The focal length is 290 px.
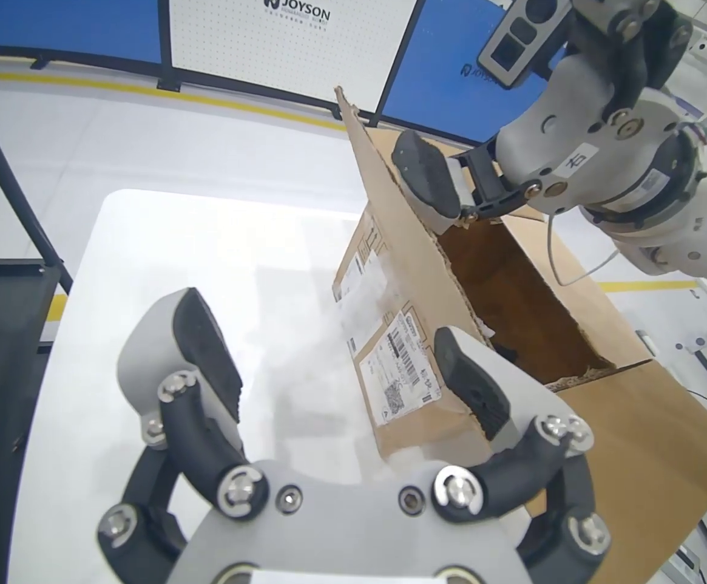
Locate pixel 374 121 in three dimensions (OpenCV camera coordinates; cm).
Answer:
(18.4, -149.8, 253.5)

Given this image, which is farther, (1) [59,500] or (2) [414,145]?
(1) [59,500]

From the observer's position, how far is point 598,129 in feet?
0.370

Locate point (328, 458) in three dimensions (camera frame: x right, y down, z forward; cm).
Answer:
(-2.7, 17.7, 30.0)

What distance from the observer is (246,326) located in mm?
359

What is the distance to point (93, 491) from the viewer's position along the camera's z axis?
0.724ft

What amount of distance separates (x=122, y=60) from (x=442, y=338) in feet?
9.015

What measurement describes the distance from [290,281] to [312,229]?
127 mm

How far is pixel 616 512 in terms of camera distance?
0.159 metres

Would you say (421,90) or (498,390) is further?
(421,90)

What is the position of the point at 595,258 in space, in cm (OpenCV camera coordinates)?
(214.2, -29.4, 251.2)

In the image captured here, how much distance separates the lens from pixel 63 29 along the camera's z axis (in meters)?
1.530

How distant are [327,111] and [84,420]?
2.757m

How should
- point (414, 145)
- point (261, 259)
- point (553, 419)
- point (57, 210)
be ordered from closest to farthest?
point (553, 419) → point (414, 145) → point (261, 259) → point (57, 210)

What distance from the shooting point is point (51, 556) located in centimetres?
18.6

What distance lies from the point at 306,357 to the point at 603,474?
0.292 metres

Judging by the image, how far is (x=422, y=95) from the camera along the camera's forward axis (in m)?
2.470

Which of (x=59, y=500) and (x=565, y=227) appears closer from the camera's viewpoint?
(x=59, y=500)

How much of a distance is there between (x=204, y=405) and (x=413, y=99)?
9.799ft

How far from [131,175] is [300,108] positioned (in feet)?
4.970

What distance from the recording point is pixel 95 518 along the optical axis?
0.211 m

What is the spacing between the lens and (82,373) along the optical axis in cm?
26.8

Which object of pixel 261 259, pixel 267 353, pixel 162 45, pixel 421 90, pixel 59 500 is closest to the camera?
pixel 59 500
